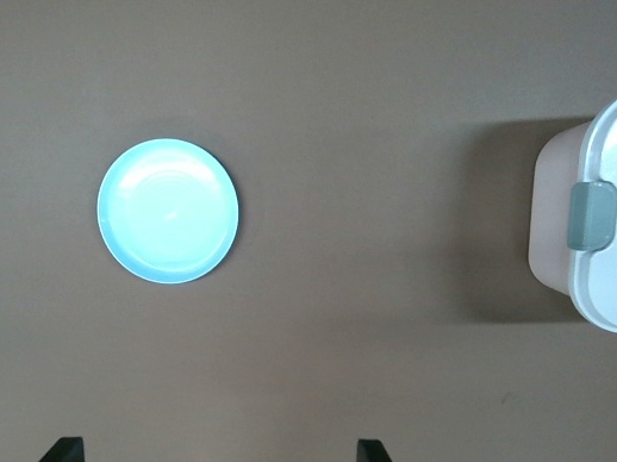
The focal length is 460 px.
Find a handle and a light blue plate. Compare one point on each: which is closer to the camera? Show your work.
Handle: pixel (591, 228), depth ≈ 43.3 cm
Light blue plate: pixel (168, 211), depth ≈ 60.7 cm
Depths: 43.3 < 60.7
Answer: handle
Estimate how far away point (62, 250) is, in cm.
63.2
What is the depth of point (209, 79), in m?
0.578
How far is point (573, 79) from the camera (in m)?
0.552
